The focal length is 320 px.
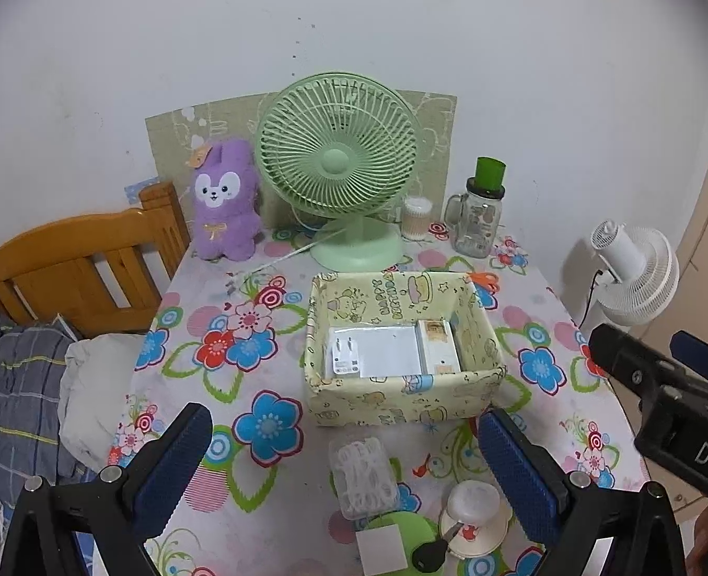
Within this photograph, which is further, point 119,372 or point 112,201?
point 112,201

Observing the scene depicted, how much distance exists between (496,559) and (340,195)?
18.59 inches

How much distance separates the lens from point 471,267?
1.860ft

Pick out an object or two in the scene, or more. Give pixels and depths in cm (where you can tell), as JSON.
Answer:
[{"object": "plain white wall", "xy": [392, 27]}, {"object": "wooden bed headboard", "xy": [73, 262], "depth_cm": 58.7}]

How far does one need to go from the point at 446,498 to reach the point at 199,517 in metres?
0.26

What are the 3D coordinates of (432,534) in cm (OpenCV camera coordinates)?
(8.0, 23.5, 23.6)

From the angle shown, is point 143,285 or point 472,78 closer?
point 472,78

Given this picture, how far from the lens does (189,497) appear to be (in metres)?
0.26

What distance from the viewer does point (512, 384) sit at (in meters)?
0.38

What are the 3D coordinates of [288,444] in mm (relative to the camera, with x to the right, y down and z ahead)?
(-72, 172, 319)

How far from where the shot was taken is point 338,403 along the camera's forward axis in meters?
0.29

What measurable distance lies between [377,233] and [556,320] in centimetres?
36.3

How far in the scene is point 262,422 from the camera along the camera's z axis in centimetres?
33.7

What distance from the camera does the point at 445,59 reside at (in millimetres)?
468

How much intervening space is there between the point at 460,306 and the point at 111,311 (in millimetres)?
879

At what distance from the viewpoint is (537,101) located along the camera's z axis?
0.52 metres

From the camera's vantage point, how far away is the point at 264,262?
571 millimetres

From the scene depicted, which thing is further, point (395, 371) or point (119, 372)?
point (119, 372)
